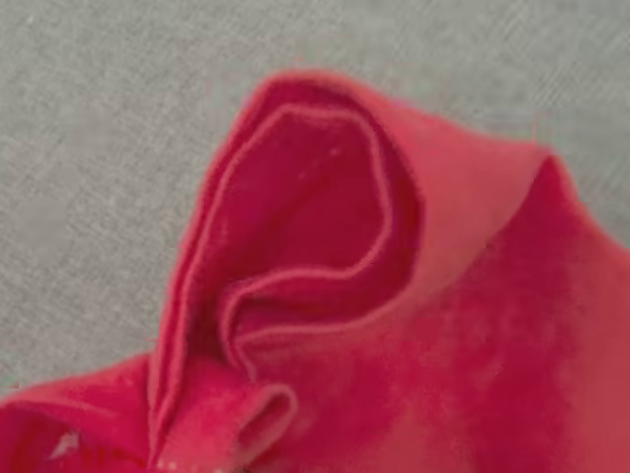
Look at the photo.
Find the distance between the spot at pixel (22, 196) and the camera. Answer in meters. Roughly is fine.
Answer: Roughly 0.21 m.
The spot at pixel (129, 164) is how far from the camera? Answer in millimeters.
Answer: Roughly 211 mm.
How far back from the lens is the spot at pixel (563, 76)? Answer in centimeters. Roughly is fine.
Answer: Roughly 21 cm.
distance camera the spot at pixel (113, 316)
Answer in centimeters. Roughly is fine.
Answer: Roughly 19 cm.
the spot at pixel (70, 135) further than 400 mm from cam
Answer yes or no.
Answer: No.
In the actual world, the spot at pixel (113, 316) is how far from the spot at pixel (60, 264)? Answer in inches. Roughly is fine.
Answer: Roughly 1 in.
